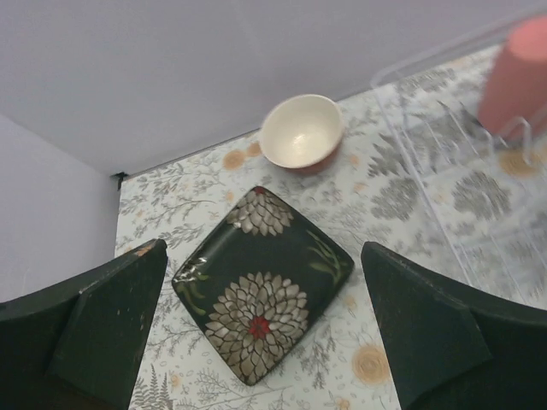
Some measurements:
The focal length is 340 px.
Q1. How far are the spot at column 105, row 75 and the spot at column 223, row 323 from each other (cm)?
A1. 37.0 cm

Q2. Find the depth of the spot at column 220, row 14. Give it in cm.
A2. 40.4 cm

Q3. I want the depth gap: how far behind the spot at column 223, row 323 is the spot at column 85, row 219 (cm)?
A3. 14.8 cm

